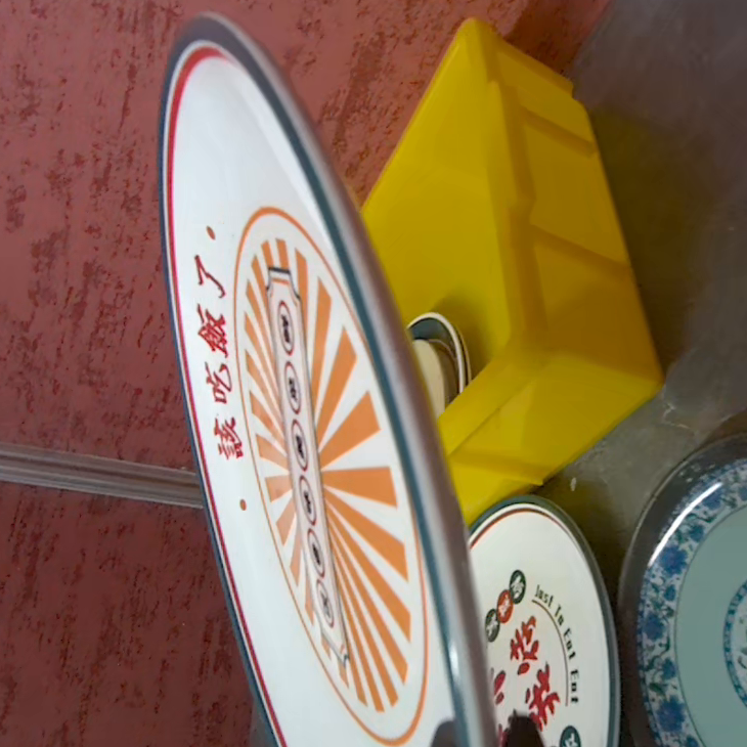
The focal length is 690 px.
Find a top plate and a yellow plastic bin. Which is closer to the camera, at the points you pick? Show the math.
Top plate: at (333, 509), depth ~ 15.6 cm
Yellow plastic bin: at (469, 231), depth ~ 55.0 cm
Compare the depths: 15.6 < 55.0
Closer: top plate
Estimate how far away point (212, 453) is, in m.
0.220
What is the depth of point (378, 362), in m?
0.073
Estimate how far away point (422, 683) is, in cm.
13.0
